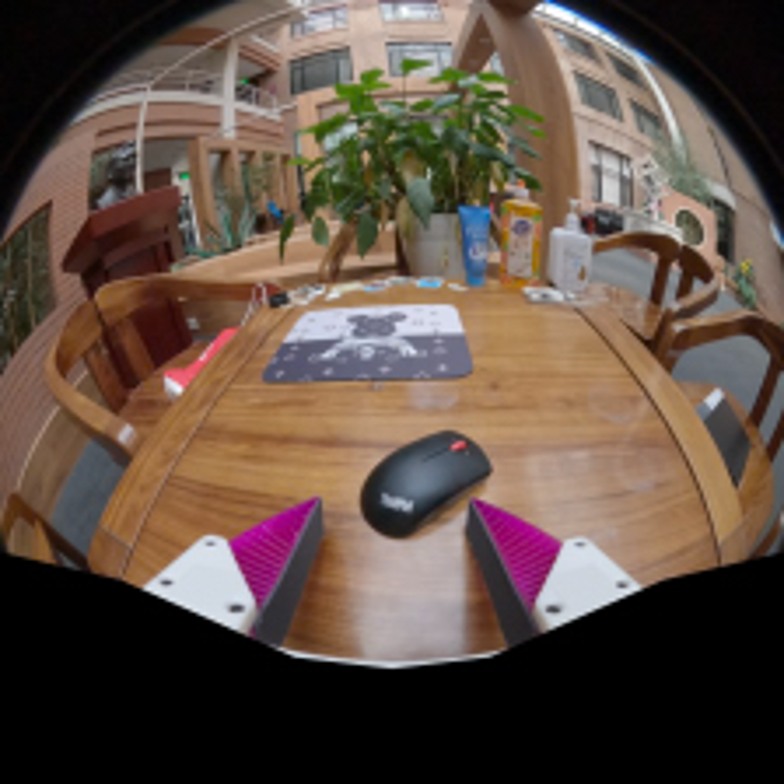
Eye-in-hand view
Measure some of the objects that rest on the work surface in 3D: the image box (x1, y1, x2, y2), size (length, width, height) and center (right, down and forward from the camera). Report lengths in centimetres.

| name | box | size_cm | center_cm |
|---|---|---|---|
| black computer mouse | [360, 430, 494, 536] | [9.2, 4.9, 2.9] | [2.2, 6.4, 20.7] |

